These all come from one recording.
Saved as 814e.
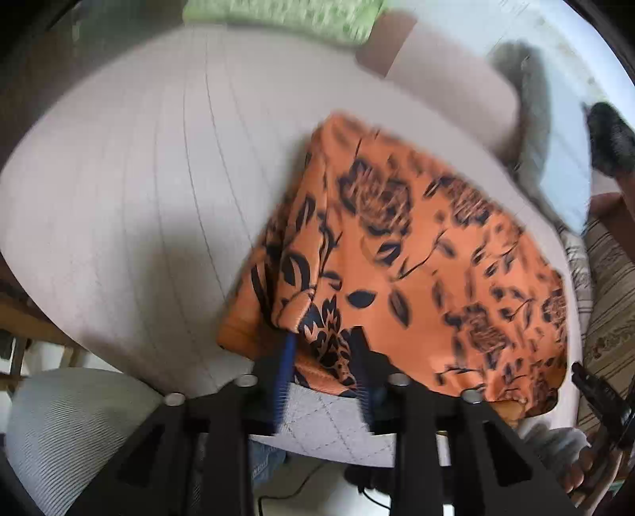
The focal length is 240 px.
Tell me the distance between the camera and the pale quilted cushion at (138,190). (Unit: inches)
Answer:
6.8
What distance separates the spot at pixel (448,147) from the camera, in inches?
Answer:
14.4
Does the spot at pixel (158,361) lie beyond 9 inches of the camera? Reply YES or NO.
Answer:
NO
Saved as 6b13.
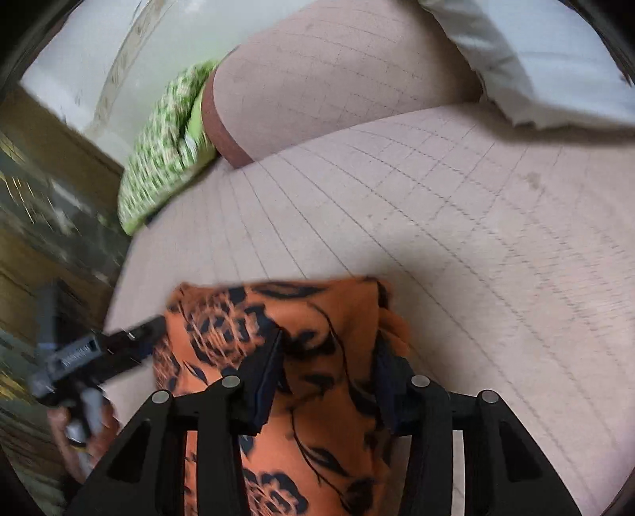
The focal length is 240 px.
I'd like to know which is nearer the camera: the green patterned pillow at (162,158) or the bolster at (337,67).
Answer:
bolster
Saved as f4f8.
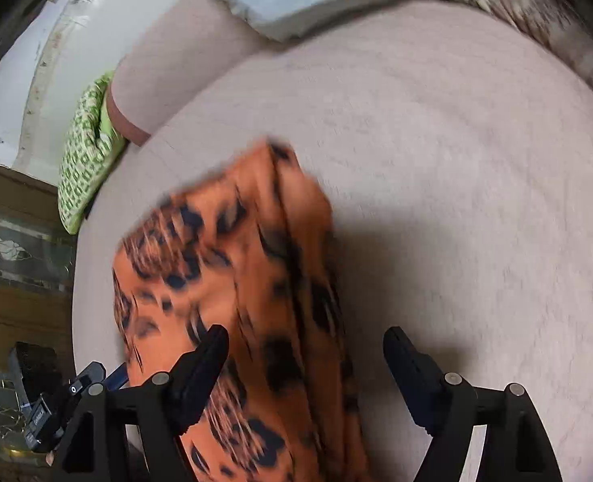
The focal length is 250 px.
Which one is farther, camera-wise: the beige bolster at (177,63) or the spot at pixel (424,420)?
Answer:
beige bolster at (177,63)
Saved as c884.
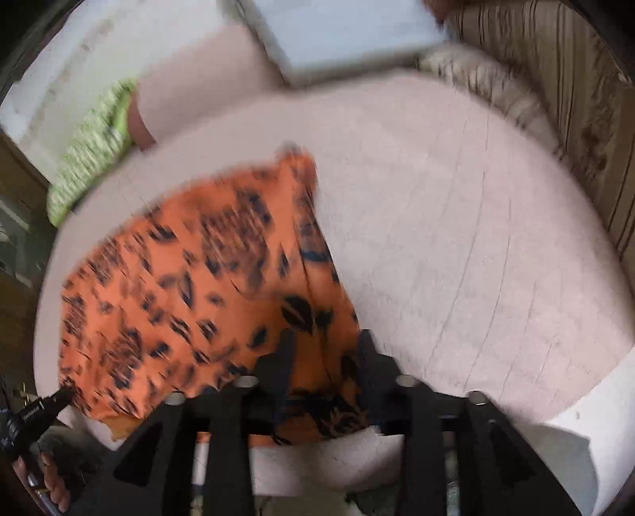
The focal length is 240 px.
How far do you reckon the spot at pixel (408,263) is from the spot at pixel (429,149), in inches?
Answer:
5.6
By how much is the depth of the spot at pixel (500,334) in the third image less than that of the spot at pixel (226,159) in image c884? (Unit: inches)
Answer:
9.0
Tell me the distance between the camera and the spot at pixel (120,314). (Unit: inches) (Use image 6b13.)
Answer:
18.8
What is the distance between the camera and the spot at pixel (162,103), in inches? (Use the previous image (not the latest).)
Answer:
17.1
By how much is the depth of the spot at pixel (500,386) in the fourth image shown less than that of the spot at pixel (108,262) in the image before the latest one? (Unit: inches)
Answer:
11.3
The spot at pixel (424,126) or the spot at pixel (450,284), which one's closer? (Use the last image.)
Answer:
spot at pixel (450,284)
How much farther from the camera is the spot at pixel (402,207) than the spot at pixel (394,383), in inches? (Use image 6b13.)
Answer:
4.7
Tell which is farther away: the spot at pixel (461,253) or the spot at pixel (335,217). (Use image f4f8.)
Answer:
spot at pixel (335,217)
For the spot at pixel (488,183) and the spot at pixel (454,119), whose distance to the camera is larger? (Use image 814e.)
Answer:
spot at pixel (454,119)
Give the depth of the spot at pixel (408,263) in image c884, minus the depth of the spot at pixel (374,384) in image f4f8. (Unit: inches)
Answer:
2.4
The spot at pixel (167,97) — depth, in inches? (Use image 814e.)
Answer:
8.4
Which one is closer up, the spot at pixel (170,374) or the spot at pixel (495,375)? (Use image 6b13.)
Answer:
spot at pixel (495,375)
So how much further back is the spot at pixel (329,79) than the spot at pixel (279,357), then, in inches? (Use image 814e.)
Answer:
9.2
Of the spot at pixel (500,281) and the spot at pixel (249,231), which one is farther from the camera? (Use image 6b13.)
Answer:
spot at pixel (249,231)
